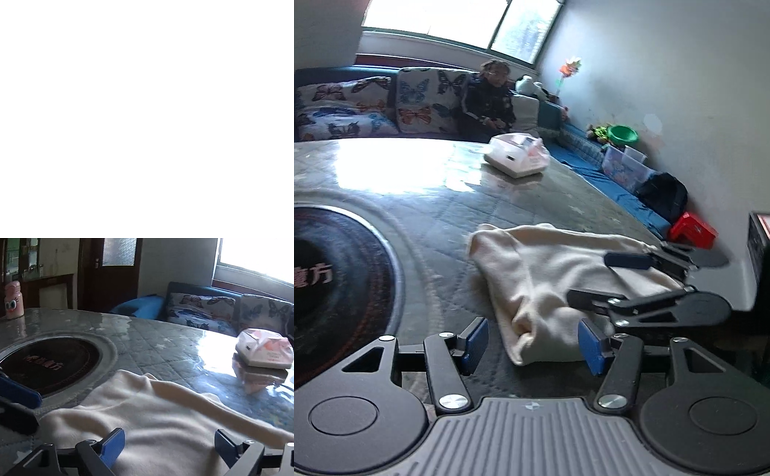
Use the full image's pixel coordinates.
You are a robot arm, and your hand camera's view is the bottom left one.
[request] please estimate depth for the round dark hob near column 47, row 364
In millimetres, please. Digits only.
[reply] 320
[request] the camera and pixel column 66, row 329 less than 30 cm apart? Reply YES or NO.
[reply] NO.
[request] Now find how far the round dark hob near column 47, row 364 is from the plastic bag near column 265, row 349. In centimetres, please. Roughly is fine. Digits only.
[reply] 42
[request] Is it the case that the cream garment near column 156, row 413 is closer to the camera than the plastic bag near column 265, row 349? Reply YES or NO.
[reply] YES.
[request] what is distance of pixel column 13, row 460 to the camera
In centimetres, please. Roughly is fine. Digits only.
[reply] 14
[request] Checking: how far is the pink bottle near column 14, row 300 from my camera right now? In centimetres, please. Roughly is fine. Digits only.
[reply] 61
